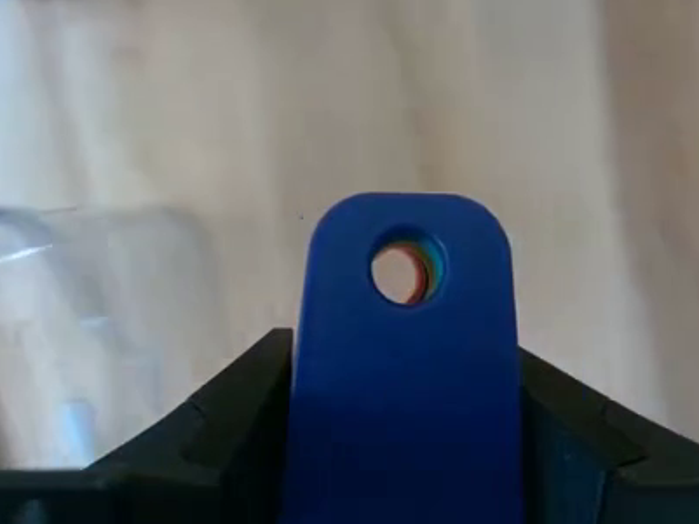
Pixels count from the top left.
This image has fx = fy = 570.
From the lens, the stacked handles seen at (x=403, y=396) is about 80 mm away.
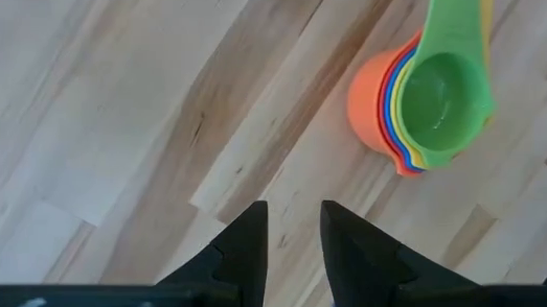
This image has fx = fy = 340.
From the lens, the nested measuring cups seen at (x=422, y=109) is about 238 mm away.
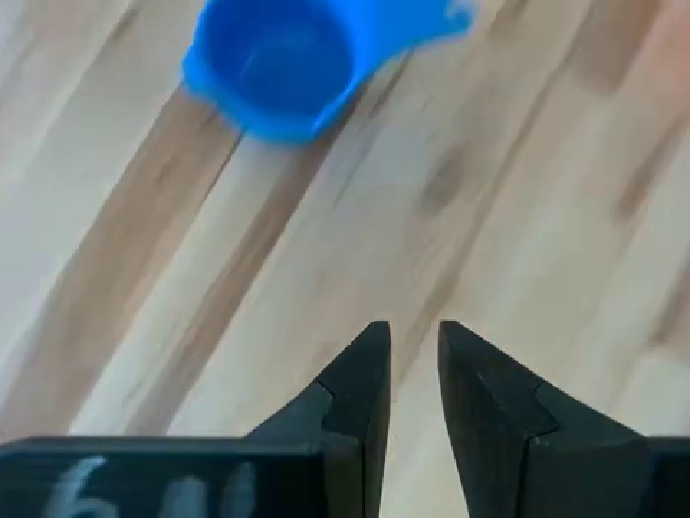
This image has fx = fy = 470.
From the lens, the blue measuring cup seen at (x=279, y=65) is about 260 mm away.
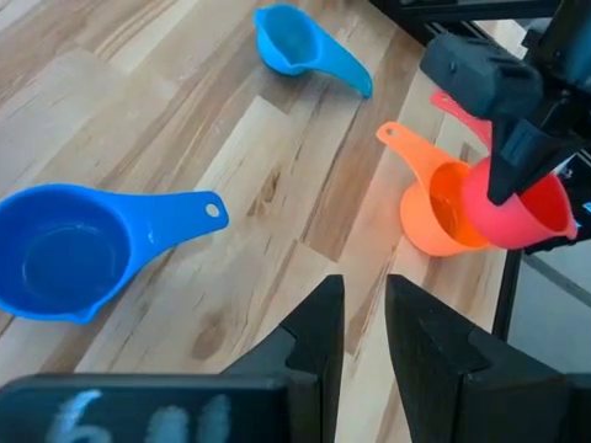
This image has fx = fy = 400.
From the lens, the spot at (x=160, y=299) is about 286 mm away.
